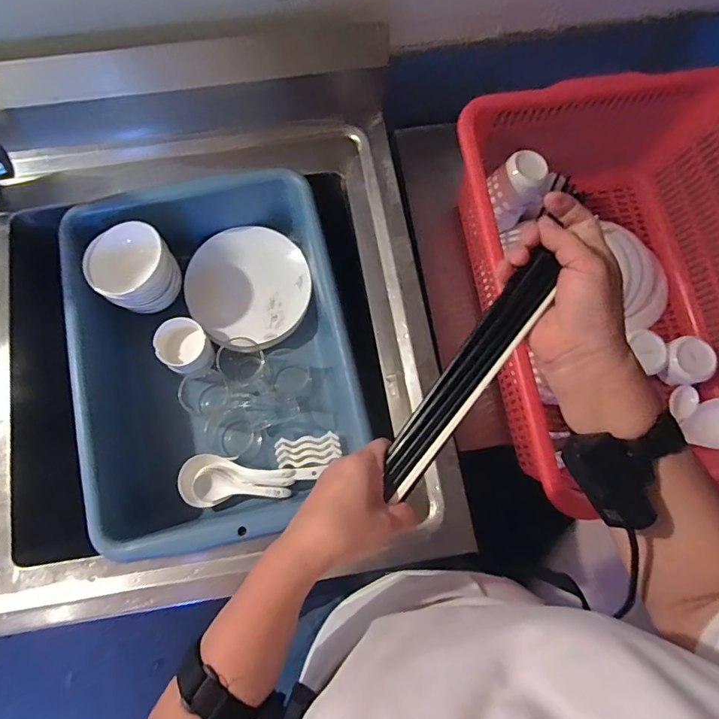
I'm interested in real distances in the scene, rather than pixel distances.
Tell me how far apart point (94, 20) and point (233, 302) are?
1.725 feet

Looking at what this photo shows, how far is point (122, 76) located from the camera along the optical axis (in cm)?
67.2

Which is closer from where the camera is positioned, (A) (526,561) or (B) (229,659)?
(B) (229,659)

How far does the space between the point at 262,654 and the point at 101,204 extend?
0.64 m

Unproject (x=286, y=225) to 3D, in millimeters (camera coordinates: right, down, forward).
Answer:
(-120, -216, 737)

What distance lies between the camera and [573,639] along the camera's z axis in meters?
0.24

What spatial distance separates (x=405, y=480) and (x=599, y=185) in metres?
0.84

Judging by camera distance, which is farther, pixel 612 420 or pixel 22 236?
pixel 22 236

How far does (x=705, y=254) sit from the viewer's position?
78.5 centimetres

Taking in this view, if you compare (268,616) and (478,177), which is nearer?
(268,616)

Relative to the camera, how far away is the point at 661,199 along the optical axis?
851 millimetres

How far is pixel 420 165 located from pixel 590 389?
65.5 centimetres

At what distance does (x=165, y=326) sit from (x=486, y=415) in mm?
529

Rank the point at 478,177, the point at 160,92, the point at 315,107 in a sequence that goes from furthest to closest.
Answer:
the point at 315,107 > the point at 160,92 > the point at 478,177

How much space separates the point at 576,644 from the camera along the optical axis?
0.24 metres

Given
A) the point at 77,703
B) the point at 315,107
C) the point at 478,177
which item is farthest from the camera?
the point at 77,703

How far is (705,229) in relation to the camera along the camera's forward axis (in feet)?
2.58

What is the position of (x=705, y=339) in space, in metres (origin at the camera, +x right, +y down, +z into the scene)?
(0.577, -0.032, 0.802)

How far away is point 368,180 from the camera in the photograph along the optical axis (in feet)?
2.31

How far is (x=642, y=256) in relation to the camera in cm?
80.8

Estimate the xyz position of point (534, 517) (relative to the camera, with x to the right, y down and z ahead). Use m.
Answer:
(0.314, 0.288, 0.833)

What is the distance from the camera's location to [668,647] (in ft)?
0.77

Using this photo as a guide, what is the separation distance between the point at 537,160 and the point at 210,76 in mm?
530
